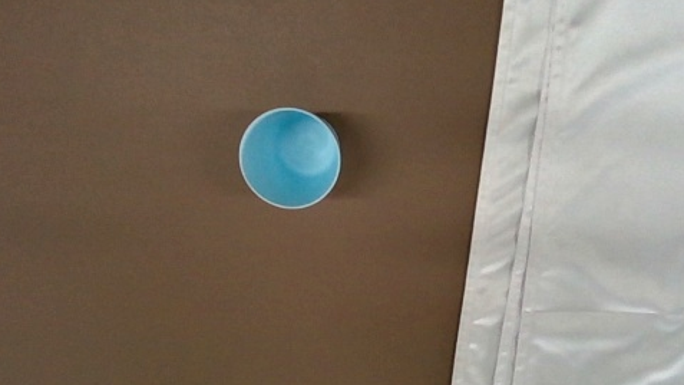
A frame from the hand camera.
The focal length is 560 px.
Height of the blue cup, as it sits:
0.062 metres
